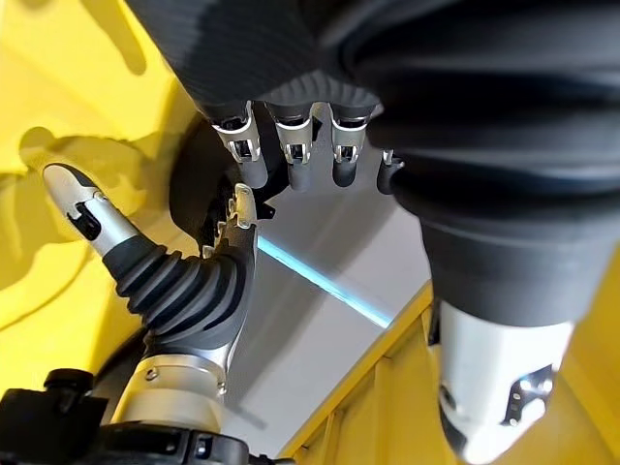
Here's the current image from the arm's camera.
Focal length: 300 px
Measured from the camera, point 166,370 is 5.3 in away.
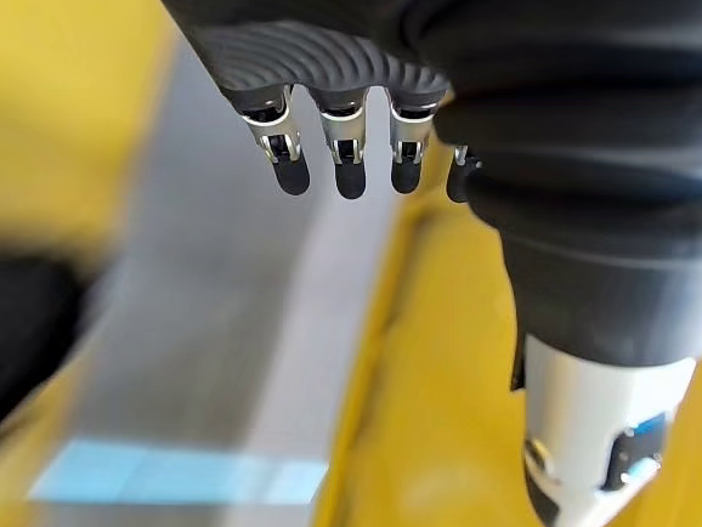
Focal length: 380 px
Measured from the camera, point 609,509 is 2.7 in away.
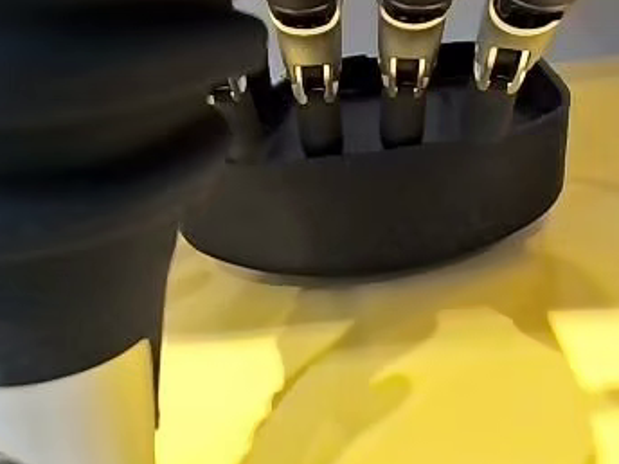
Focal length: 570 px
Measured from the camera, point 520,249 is 7.2 in away.
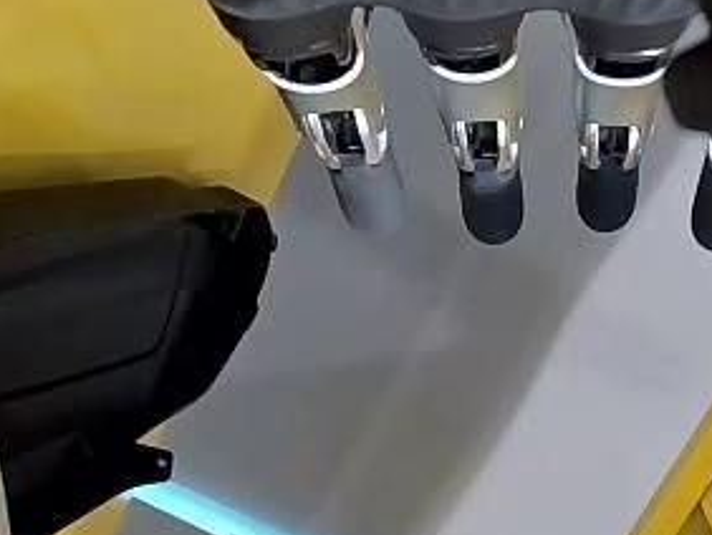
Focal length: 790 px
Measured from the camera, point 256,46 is 5.5 in away.
